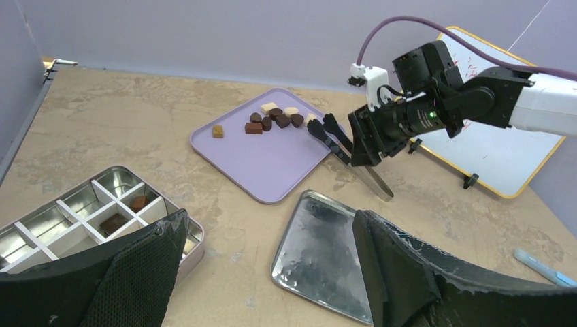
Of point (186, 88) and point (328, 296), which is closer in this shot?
point (328, 296)

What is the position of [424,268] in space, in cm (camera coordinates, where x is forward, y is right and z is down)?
(8.4, 3.8, 3.0)

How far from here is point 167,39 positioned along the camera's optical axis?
64.2 centimetres

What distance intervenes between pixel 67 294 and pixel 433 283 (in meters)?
0.09

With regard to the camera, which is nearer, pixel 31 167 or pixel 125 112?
pixel 31 167

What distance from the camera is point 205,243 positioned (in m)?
0.44

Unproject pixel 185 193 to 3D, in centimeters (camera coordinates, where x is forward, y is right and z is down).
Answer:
(48.7, -17.9, 4.4)

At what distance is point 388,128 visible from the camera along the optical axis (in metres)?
0.47

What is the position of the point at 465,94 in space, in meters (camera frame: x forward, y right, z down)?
(0.358, 0.213, -0.089)

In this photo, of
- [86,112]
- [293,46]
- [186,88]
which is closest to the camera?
[86,112]

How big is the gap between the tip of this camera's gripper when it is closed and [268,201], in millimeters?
364

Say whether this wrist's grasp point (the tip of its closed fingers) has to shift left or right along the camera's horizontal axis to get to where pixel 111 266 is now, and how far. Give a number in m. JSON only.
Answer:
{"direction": "left", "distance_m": 0.045}

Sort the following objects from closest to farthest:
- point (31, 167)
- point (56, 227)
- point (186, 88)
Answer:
1. point (56, 227)
2. point (31, 167)
3. point (186, 88)

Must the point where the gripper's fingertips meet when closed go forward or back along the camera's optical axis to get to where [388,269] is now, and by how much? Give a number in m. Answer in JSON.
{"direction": "back", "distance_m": 0.034}

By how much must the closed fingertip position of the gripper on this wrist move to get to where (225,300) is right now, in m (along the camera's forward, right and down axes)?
(0.247, -0.084, 0.157)

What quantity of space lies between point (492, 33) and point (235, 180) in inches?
31.86

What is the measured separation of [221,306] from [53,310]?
364 millimetres

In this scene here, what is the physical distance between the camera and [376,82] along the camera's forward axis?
0.48m

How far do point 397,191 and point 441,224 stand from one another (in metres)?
0.11

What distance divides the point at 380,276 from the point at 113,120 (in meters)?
0.58

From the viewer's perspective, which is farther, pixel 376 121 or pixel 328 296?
pixel 376 121

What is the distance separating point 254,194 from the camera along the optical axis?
51.0 cm

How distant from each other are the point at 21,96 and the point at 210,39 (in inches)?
14.72

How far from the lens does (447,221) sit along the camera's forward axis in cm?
60.2

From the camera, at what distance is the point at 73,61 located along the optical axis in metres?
0.64

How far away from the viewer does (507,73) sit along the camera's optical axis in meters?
0.34

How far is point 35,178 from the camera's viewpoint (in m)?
0.44
